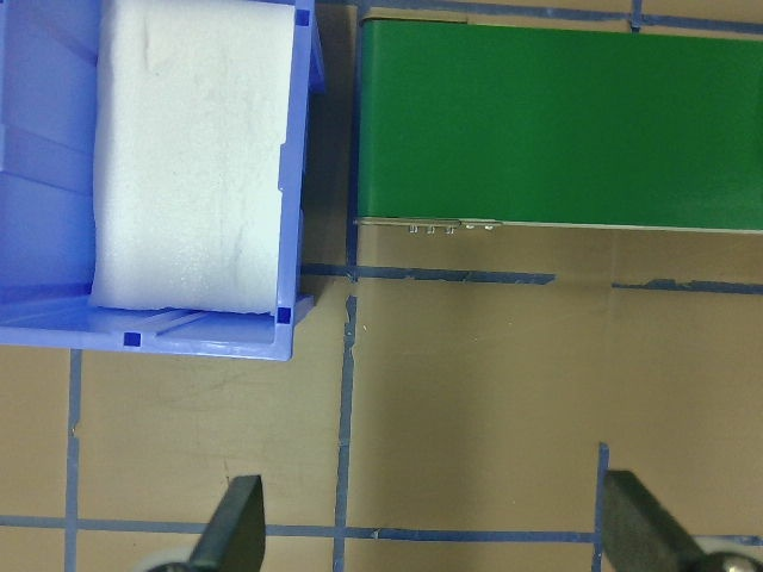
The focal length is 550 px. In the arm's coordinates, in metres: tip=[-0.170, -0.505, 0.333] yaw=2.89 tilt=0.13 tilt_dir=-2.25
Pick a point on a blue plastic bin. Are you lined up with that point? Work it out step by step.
Blue plastic bin: at (49, 36)
Spot straight below the gripper: (382, 354)
Offset right in the image: about -0.234 m
Offset up in the image: about 0.240 m
Image right, in the arm's axes = (cos(yaw), sin(yaw)) = (cos(2.89), sin(2.89)) = (-0.969, 0.249)
Image up, in the arm's axes = (-sin(yaw), cos(yaw)) = (-0.249, -0.969)
Move = offset right * image right + offset up * image up = -0.234 * (-0.969, 0.249) + 0.240 * (-0.249, -0.969) = (0.167, -0.291) m
New position = tip + move = (-0.170, -0.505) + (0.167, -0.291) = (-0.003, -0.796) m
Length of the move = sqrt(0.167^2 + (-0.291)^2) = 0.336 m
Lined up (within 0.02 m)? 0.336 >= 0.02, so no
